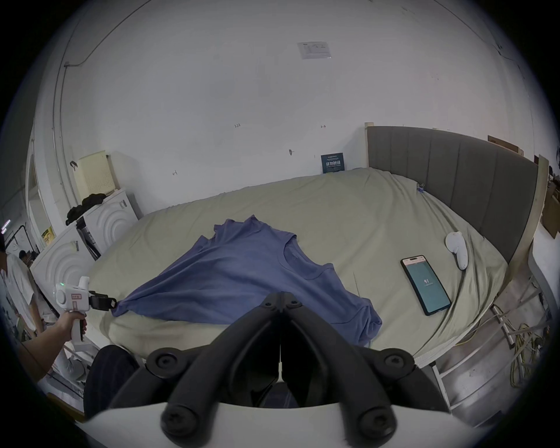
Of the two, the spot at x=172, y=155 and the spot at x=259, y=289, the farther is the spot at x=172, y=155.
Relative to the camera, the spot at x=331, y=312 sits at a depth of 27.6 centimeters.
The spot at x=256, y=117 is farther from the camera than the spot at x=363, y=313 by 77.8 centimeters.
